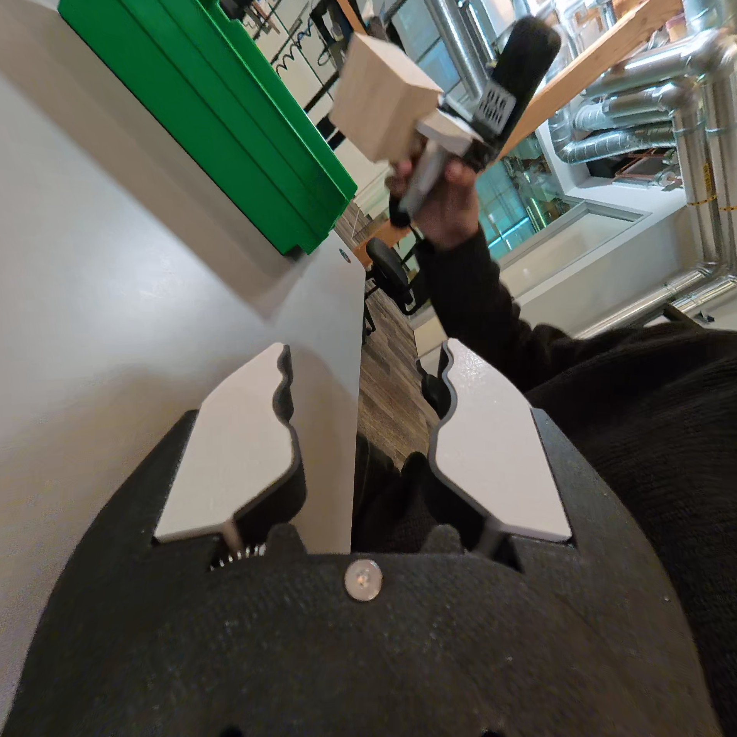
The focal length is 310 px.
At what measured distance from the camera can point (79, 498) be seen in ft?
0.376

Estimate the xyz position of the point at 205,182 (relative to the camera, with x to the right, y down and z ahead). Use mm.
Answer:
(-168, -192, 320)

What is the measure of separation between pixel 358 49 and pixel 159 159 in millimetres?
196

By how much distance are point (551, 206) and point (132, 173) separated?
5.349 metres

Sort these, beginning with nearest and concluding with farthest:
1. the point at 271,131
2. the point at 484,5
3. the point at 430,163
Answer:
the point at 430,163, the point at 271,131, the point at 484,5

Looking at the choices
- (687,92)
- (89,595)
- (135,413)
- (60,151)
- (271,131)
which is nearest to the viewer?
(89,595)

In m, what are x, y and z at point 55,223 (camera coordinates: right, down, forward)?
(-0.165, -0.077, 0.164)

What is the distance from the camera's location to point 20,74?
7.84 inches

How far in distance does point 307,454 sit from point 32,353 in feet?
0.495

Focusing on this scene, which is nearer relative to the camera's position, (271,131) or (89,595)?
(89,595)

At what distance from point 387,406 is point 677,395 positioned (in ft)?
6.441

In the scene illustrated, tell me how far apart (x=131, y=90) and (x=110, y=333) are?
0.296 meters

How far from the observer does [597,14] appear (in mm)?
2775

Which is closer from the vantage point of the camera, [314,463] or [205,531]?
[205,531]

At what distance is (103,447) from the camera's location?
0.423ft

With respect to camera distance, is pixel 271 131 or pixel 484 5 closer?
pixel 271 131

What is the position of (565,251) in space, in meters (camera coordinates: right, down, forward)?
(2.079, -1.232, 3.270)

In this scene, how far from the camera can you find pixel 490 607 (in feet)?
0.152

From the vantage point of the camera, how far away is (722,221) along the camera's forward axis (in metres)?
2.135

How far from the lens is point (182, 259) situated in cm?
23.0

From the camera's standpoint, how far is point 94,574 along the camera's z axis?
5.5 cm

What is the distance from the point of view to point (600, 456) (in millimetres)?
274

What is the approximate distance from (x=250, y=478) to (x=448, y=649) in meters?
0.049
